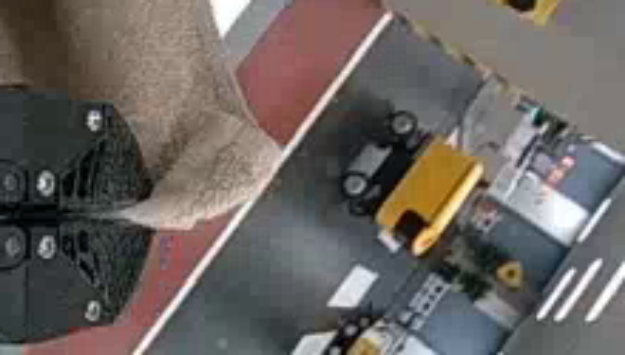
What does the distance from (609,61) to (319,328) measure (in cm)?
537.9

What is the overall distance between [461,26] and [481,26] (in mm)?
137

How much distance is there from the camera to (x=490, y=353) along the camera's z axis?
14233mm

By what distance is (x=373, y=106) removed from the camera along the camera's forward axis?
3.90 meters

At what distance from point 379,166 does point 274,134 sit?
70.21 inches

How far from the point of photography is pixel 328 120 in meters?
3.39

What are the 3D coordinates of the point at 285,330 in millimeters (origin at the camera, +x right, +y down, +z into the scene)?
(-236, 1407, 5617)

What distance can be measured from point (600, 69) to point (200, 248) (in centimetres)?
193.8

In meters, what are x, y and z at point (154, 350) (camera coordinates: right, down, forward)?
(-0.826, 0.919, 3.287)

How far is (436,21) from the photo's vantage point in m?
2.76

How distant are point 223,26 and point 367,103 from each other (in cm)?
324.7

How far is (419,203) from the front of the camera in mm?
4045

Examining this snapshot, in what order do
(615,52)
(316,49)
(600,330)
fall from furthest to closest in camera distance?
1. (600,330)
2. (316,49)
3. (615,52)

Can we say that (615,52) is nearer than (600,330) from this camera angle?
Yes

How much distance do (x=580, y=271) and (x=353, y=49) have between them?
383.21 inches

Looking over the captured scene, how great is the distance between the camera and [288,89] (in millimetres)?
2735

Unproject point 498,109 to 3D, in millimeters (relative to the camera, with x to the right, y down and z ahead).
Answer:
(1967, -716, 6403)

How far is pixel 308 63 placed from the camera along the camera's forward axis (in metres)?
2.76

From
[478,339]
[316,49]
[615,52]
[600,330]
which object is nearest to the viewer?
[615,52]

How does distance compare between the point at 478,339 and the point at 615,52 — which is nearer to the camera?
the point at 615,52

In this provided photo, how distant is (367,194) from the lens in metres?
4.18

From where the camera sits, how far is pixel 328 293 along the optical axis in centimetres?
625.4
